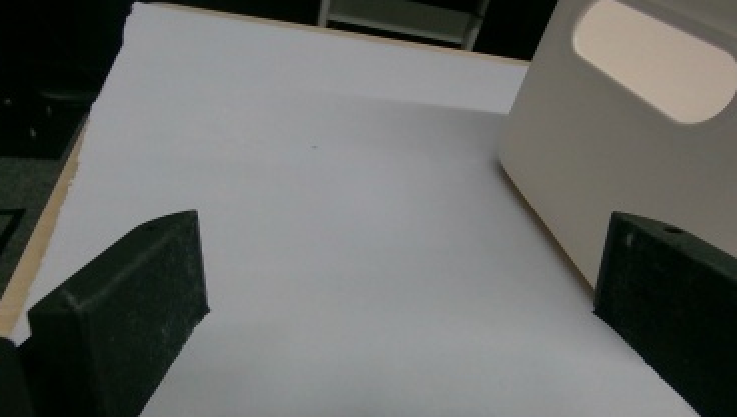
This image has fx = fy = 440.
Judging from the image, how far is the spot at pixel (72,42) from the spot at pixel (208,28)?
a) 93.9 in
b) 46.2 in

b

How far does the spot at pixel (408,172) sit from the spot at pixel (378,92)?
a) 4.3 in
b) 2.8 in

a

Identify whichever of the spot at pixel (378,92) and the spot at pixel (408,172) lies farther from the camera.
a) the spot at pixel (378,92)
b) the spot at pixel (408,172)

a

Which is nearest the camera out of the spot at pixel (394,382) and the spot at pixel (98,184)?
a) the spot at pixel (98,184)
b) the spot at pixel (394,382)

b

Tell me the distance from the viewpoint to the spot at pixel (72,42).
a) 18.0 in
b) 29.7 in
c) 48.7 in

c

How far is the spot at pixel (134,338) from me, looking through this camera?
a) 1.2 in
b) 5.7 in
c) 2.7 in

c

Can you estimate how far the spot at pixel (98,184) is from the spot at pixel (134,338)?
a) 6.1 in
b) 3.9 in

a

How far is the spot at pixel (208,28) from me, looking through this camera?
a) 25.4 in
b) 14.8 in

b

